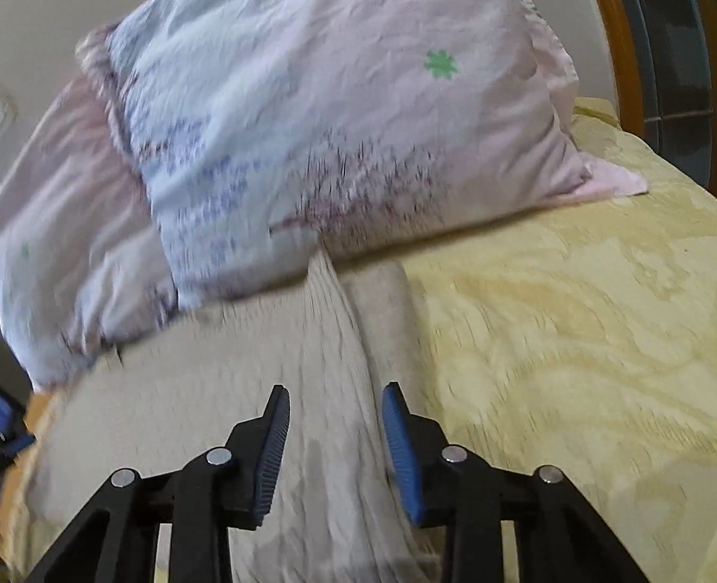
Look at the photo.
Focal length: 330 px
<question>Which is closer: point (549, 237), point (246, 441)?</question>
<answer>point (246, 441)</answer>
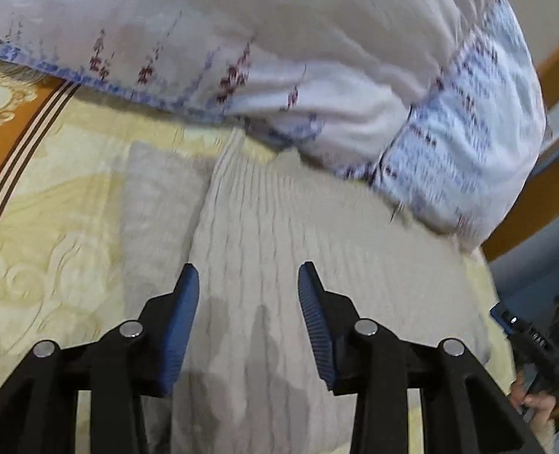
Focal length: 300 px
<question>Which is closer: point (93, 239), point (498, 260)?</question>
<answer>point (93, 239)</answer>
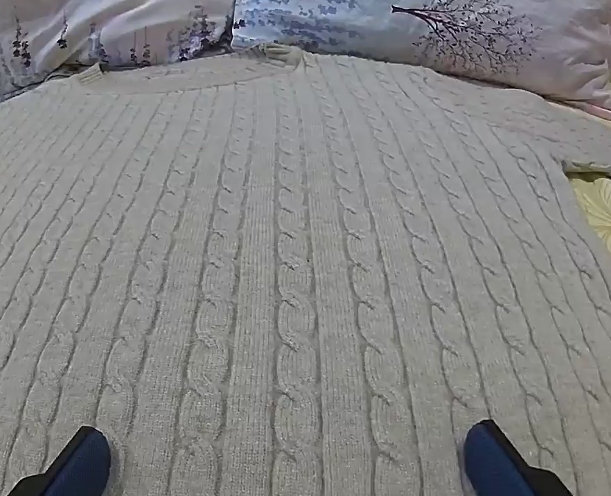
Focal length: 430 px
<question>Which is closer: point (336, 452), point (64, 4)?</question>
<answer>point (336, 452)</answer>
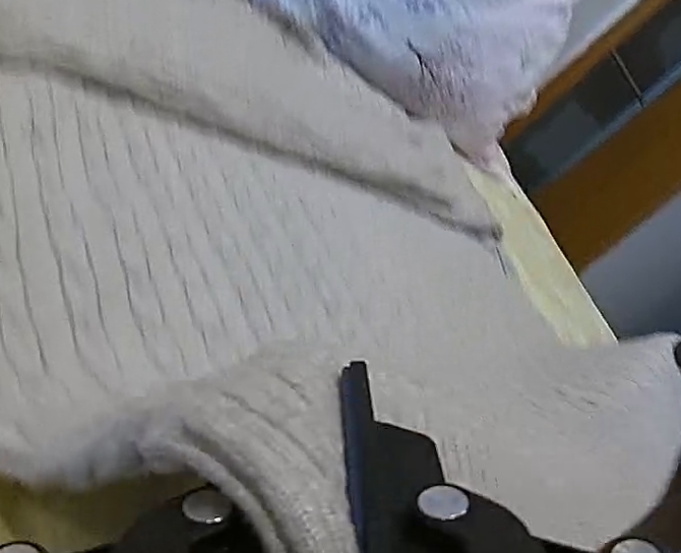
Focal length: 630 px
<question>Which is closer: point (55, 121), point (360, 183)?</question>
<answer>point (55, 121)</answer>
